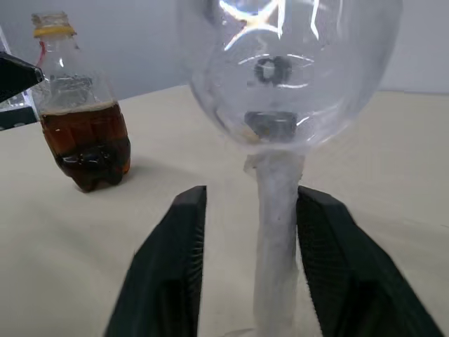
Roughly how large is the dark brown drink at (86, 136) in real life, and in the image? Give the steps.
Real size ~ 7.7 cm
Opposite edges: (80, 110), (98, 183)
Size in pixels = sqrt((98 - 80)**2 + (183 - 110)**2) = 75 px
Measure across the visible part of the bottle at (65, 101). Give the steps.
Real size ~ 7.1 cm
Opposite edges: (37, 109), (109, 90)
Size in pixels = sqrt((109 - 37)**2 + (109 - 90)**2) = 74 px
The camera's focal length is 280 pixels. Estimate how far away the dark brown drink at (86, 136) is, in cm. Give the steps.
Distance from the camera = focal length * real size / size in pixels = 280 * 7.7 / 75 = 28.7 cm
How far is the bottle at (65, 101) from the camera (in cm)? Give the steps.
Distance from the camera = focal length * real size / size in pixels = 280 * 7.1 / 74 = 26.9 cm
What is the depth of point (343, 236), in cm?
6.5
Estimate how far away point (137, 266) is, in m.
0.063
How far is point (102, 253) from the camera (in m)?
0.198
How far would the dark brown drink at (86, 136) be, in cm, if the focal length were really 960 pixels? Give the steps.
Distance from the camera = focal length * real size / size in pixels = 960 * 7.7 / 75 = 98.6 cm
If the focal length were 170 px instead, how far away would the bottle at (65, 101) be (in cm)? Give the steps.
Distance from the camera = focal length * real size / size in pixels = 170 * 7.1 / 74 = 16.3 cm
